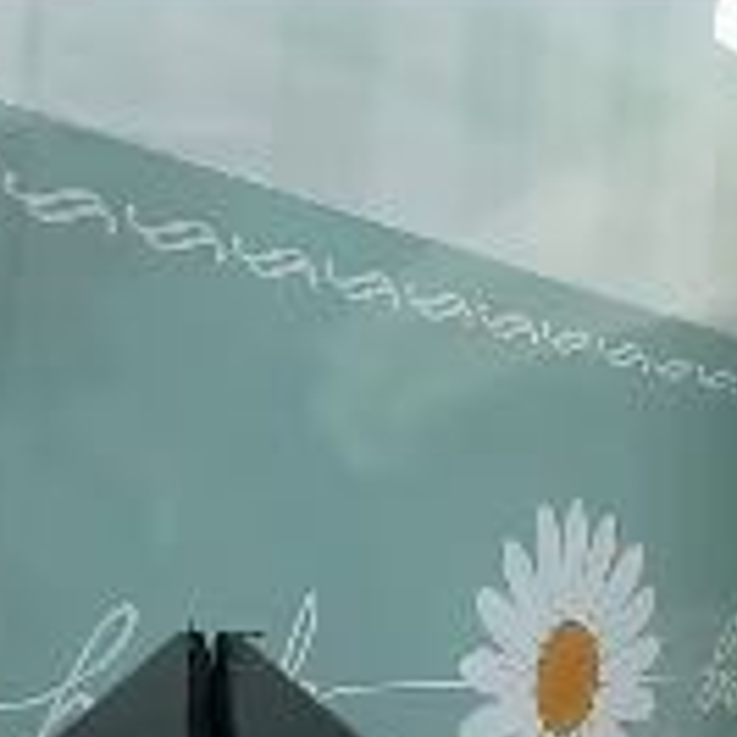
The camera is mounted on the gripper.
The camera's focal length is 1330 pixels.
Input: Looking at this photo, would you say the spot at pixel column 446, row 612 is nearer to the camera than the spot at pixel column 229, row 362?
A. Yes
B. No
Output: B.
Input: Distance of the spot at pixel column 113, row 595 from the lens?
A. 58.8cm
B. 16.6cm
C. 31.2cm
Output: C.
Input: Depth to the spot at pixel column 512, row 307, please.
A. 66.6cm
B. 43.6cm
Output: B.
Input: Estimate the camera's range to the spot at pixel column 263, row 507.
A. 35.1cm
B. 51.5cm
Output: A.
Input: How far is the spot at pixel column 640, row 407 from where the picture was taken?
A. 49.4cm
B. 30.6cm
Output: A.
